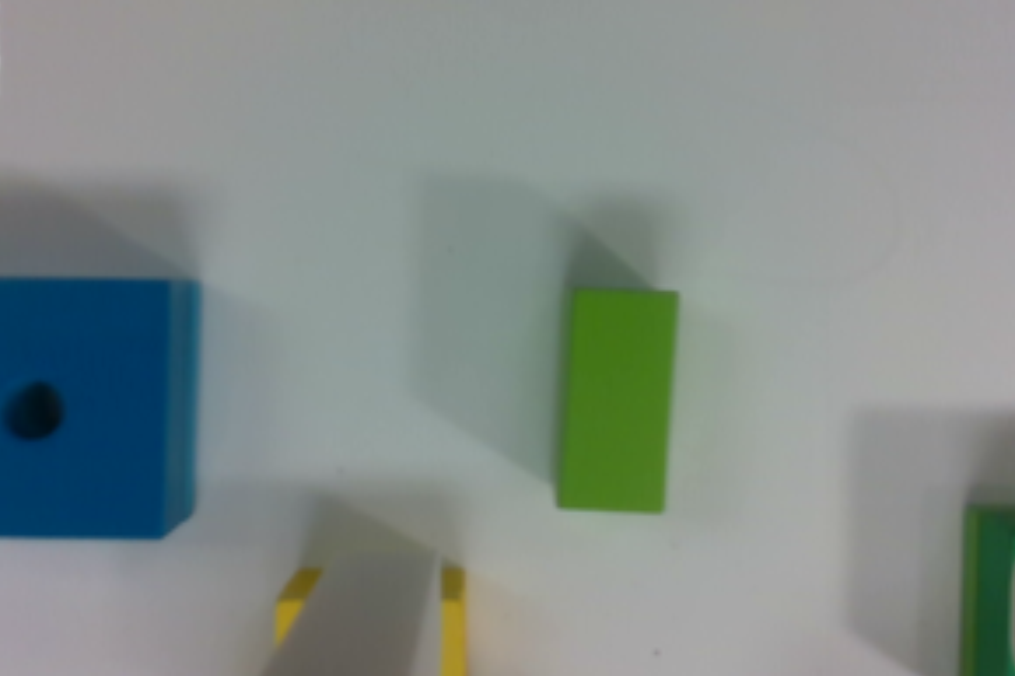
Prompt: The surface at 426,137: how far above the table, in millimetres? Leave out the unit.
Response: 0

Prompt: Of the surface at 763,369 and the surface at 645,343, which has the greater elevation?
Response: surface at 645,343

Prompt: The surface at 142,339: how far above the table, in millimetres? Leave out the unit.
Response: 28

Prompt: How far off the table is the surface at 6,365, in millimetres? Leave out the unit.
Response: 28

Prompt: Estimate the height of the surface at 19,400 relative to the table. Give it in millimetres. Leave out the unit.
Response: 21

